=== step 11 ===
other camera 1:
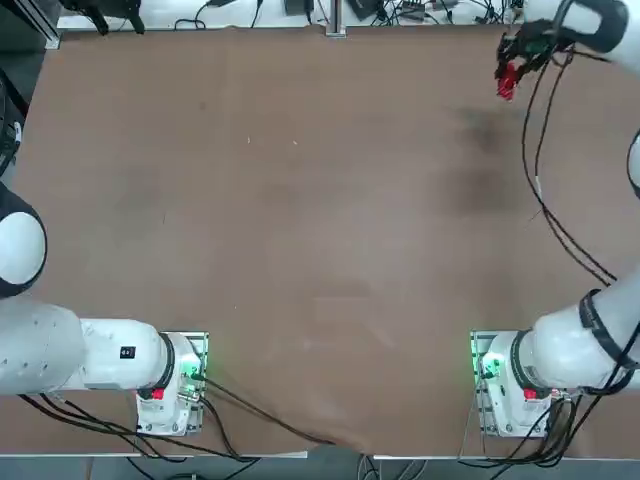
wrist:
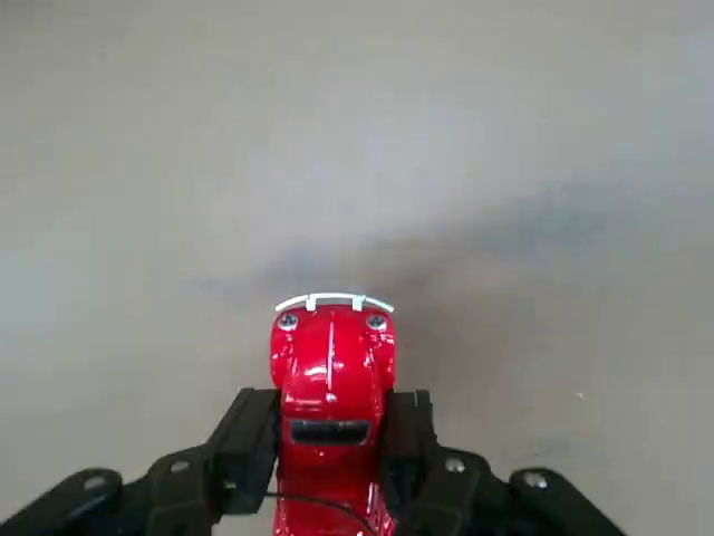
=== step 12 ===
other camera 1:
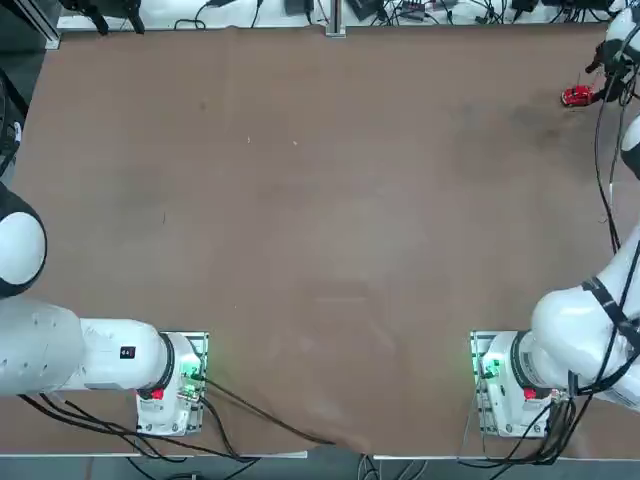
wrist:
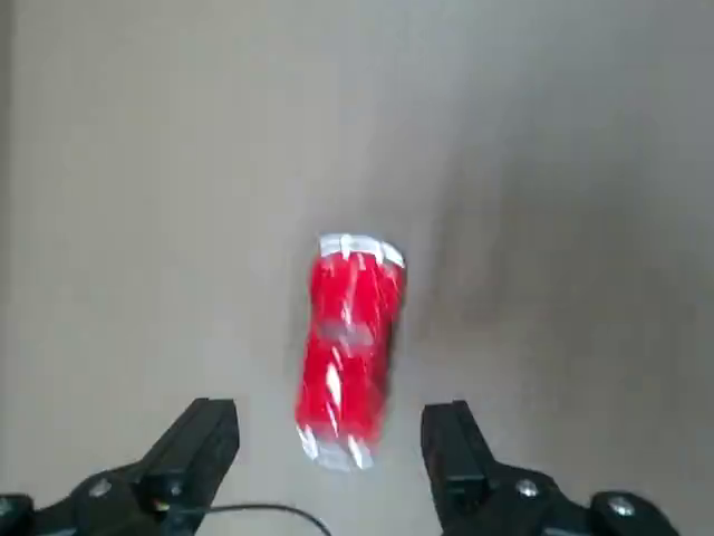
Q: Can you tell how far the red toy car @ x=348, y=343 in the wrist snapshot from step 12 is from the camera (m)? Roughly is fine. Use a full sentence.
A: Along the camera's viewing axis, the red toy car @ x=348, y=343 in the wrist snapshot from step 12 is 0.20 m out.
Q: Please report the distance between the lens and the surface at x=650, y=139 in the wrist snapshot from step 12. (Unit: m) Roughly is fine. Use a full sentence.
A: Relative to the camera, the surface at x=650, y=139 in the wrist snapshot from step 12 sits at a depth of 0.19 m.
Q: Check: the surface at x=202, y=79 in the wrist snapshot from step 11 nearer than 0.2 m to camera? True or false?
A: False.
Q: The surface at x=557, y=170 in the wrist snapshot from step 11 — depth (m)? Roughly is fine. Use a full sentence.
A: The distance between the camera and the surface at x=557, y=170 in the wrist snapshot from step 11 comes out to 0.32 m.
